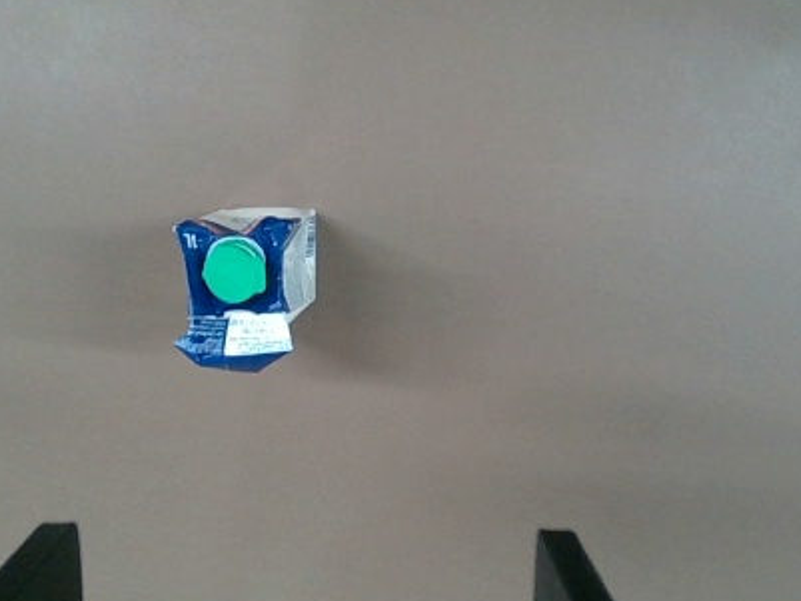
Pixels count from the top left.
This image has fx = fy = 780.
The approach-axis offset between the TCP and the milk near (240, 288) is 24.0 centimeters.
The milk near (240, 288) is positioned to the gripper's left.
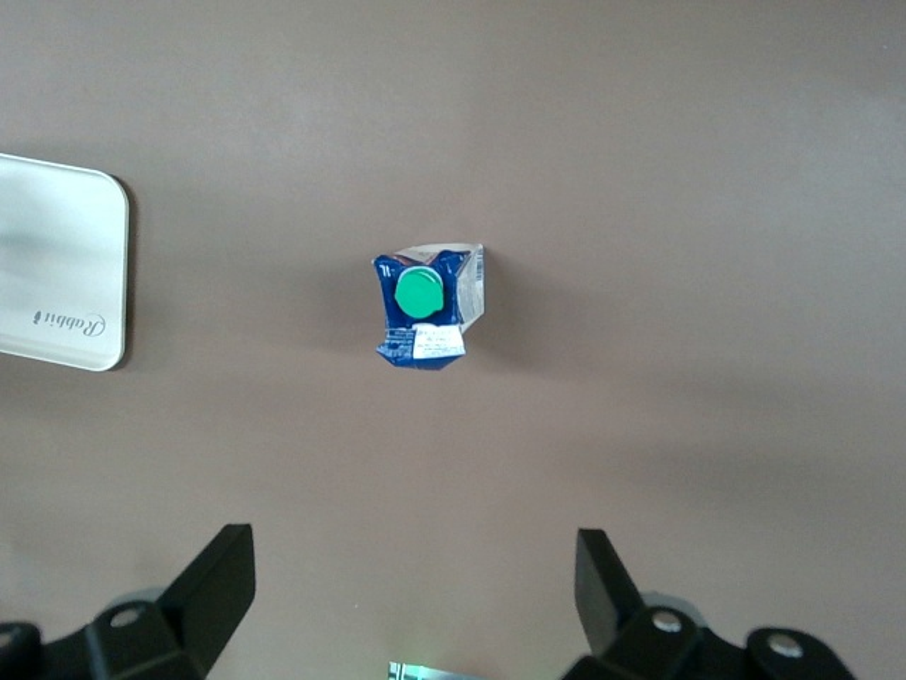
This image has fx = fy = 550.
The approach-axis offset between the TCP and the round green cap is 20.9 centimeters.
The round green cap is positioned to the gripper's left.
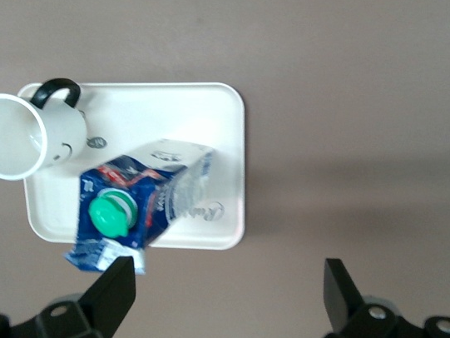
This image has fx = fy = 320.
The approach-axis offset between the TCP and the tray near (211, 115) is 26.2 centimeters.
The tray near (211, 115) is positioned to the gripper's left.
